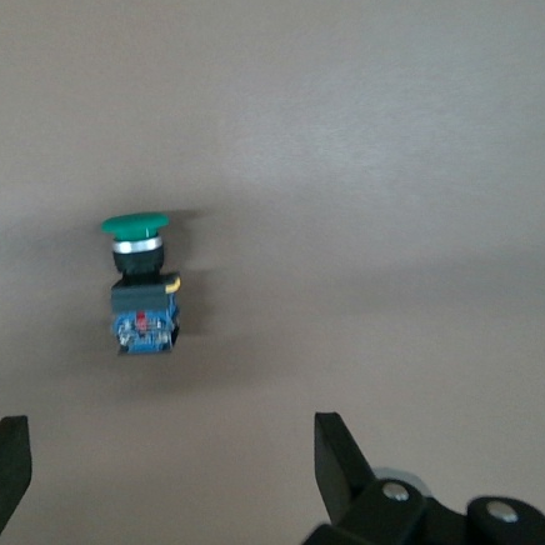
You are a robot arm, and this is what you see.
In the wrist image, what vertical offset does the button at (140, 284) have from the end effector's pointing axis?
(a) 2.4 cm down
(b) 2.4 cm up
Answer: (b)
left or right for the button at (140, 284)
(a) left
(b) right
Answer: (a)
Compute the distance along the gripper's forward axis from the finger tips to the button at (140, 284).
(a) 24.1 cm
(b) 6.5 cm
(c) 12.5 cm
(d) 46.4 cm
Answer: (c)
